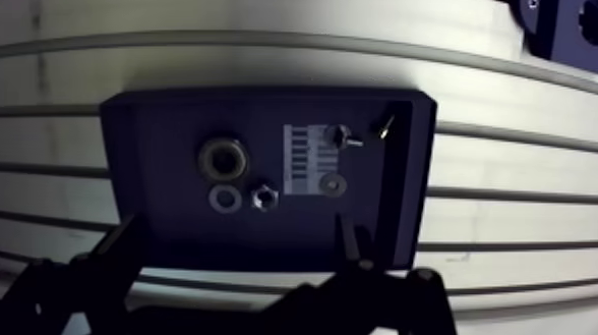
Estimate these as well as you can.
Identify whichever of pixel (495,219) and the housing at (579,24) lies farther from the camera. pixel (495,219)
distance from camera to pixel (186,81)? ~9.7 in
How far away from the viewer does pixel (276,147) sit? ~10.2 in
